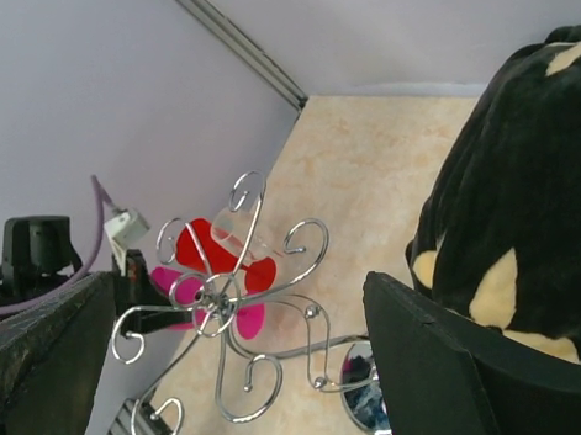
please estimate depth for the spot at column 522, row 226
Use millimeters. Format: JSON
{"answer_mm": 427}
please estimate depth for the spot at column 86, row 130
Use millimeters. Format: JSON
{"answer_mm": 798}
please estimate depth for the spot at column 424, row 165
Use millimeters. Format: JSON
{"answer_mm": 752}
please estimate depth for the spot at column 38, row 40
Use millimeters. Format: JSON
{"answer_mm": 723}
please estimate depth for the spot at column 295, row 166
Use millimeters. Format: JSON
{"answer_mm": 952}
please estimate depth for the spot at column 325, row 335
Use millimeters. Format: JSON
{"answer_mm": 730}
